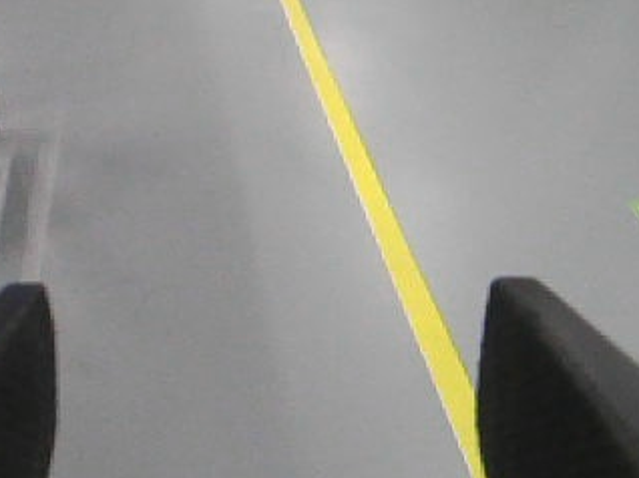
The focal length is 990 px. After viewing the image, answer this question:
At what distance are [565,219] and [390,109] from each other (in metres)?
0.550

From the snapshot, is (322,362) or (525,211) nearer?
(322,362)

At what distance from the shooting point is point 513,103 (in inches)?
91.51

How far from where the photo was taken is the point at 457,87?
94.58 inches

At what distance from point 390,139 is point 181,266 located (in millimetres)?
614

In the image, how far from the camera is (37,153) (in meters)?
2.188

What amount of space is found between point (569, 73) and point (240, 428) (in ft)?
4.524

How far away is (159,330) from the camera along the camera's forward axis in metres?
1.690

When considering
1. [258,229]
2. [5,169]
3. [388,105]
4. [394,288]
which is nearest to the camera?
[394,288]

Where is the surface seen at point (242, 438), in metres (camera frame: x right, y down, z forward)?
(-0.112, 0.286, 1.490)

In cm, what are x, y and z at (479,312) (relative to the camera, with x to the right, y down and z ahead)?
(26.7, 12.0, 171.3)

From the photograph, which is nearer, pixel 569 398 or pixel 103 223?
pixel 569 398

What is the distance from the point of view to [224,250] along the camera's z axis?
1873 mm

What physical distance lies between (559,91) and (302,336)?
105.4cm

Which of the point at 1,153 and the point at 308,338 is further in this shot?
the point at 1,153

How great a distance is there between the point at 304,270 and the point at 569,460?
67.54 inches

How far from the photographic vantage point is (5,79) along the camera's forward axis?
250.0cm

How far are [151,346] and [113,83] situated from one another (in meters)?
1.024

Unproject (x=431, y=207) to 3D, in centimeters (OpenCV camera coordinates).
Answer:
(22.0, -6.2, 197.3)

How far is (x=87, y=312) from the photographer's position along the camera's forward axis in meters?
1.728

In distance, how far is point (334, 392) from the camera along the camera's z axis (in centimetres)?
156.0

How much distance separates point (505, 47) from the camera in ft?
8.486

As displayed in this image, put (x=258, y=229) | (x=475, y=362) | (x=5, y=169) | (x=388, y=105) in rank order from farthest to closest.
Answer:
1. (x=388, y=105)
2. (x=5, y=169)
3. (x=258, y=229)
4. (x=475, y=362)
